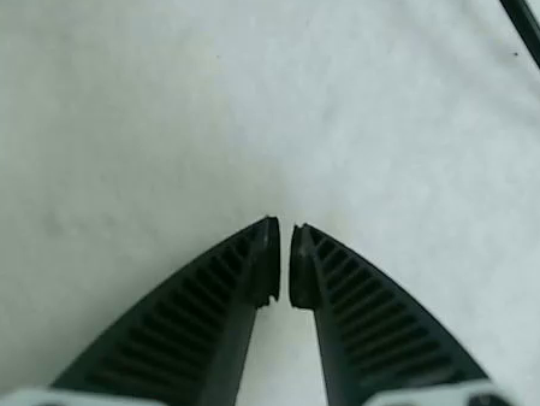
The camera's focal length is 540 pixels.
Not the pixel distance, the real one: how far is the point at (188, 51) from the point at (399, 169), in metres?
about 0.064 m
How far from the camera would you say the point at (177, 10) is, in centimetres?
about 14.5 cm
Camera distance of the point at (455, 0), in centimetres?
about 14.3 cm
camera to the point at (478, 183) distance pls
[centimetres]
about 14.1 cm
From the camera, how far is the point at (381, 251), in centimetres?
about 14.1 cm
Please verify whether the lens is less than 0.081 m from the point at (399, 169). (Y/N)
N
